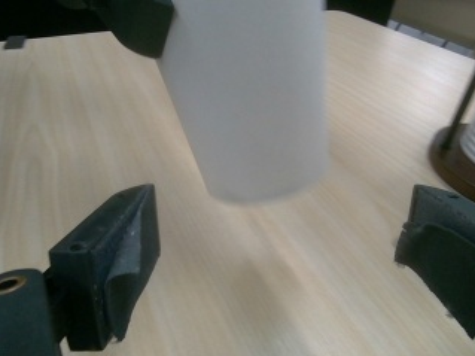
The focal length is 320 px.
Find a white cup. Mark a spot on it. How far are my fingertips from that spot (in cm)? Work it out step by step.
Where the fingertips would meet: at (278, 197), depth ≈ 11.2 cm
White cup: at (246, 97), depth ≈ 10.2 cm
Forward = object depth − fingertip depth = 10.2 − 11.2 = -1.0 cm
Right of the fingertips ≈ -1.1 cm
Down from the fingertips ≈ -3.2 cm
Distance = √(forward² + right² + down²) = √((-1.0)² + (-1.1)² + (-3.2)²) = 3.5 cm
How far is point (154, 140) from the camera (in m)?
0.253
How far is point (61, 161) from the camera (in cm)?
22.9
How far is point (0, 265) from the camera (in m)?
0.163
